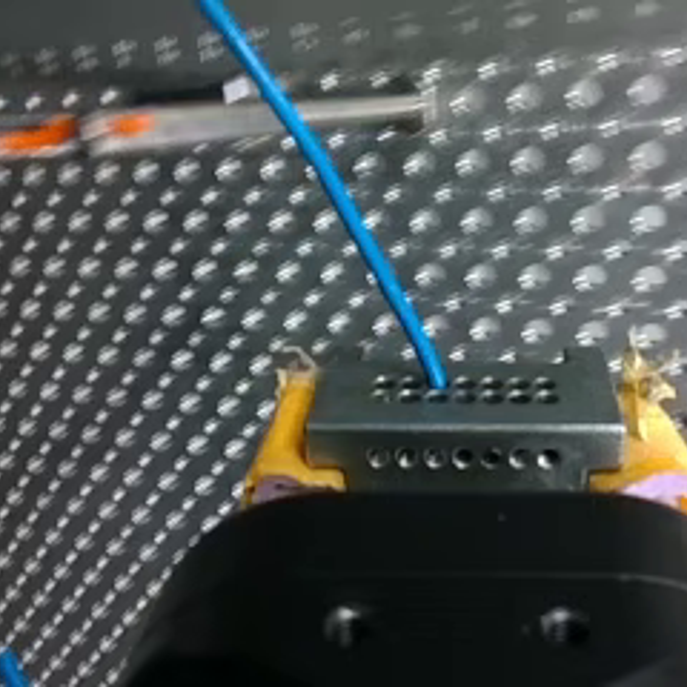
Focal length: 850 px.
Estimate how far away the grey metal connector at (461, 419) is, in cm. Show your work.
True size ≈ 4.3 cm
Edges: (307, 419), (619, 419)
Apparent size = 619 - 307 = 312 px
Distance = focal length · true size / apparent size = 850 · 4.3 / 312 = 11.7 cm
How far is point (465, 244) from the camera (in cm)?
30.9
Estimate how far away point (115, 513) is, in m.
0.417
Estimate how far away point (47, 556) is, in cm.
44.6
